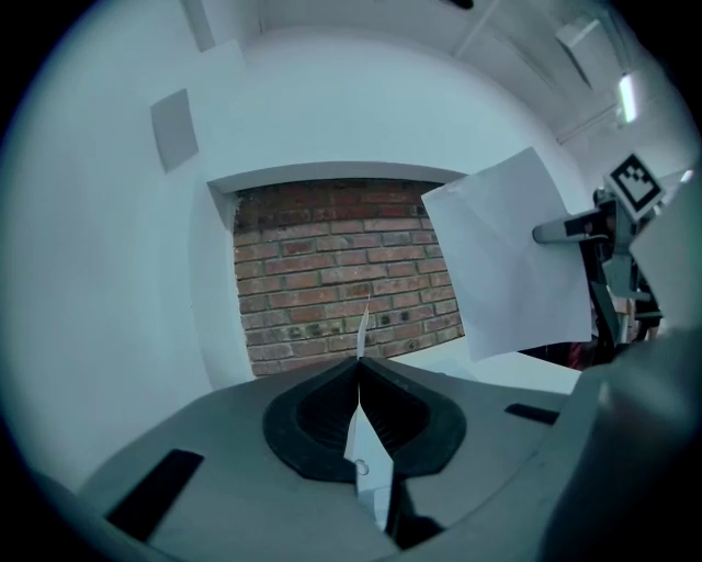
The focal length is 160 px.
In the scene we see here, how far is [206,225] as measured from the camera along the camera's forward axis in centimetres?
38.4

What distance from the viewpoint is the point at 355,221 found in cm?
58.6

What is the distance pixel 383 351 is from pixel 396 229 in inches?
18.20

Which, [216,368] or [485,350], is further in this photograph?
[216,368]

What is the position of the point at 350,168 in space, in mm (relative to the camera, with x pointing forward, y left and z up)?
(478, 12, 360)

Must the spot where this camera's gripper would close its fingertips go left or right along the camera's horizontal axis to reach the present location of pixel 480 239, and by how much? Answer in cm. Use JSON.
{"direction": "right", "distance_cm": 18.9}

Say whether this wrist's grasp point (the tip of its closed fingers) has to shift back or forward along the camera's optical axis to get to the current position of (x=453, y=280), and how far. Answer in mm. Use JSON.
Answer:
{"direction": "forward", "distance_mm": 141}

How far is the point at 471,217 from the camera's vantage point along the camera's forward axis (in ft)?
0.726

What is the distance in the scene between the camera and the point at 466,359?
0.470 m

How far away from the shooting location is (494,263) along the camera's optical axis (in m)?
0.210

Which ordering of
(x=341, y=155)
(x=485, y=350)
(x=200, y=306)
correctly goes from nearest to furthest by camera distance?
(x=485, y=350)
(x=200, y=306)
(x=341, y=155)

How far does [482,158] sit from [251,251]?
1.039 meters

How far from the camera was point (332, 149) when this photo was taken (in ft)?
1.403

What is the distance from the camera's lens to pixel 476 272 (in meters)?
0.228

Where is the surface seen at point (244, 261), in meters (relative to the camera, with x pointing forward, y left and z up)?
(0.518, 0.386, 0.062)

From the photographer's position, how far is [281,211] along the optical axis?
21.43 inches

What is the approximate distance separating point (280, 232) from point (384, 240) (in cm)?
37.7

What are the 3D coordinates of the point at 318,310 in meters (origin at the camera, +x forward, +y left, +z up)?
(0.551, 0.121, -0.104)

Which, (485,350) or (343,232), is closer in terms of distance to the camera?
(485,350)

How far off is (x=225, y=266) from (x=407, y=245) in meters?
0.655

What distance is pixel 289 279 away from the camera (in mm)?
541

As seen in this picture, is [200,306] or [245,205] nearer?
[200,306]

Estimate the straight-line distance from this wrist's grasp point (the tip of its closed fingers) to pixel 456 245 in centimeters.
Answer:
23.3

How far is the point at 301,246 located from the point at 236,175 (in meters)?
0.309

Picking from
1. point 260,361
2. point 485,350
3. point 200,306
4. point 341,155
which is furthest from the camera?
point 260,361

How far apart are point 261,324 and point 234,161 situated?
1.759ft

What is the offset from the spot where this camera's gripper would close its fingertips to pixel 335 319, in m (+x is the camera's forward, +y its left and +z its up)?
(0.448, 0.073, -0.086)
